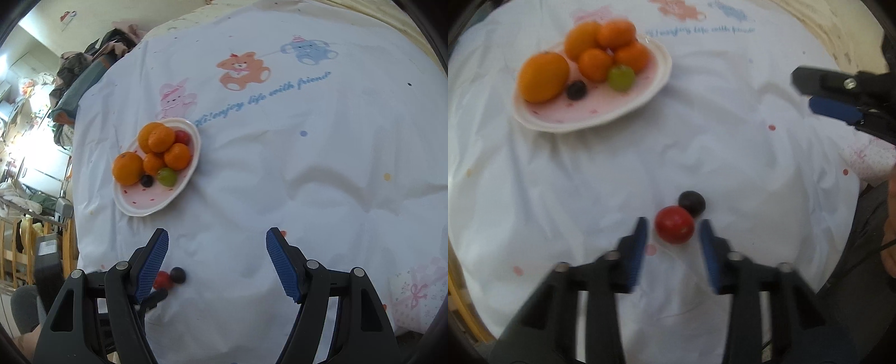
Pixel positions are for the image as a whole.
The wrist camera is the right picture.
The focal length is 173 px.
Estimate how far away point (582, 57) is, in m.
0.134
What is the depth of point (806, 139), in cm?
19.6
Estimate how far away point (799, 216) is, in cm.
14.7
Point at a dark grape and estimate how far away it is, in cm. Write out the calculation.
Pixel: (692, 202)
Opposite edges: (682, 193), (704, 212)
Span in pixels = sqrt((704 - 682)**2 + (212 - 193)**2) = 29 px
Real span ~ 2.5 cm
Distance from the camera = focal length * real span / span in pixels = 173 * 2.5 / 29 = 14.9 cm
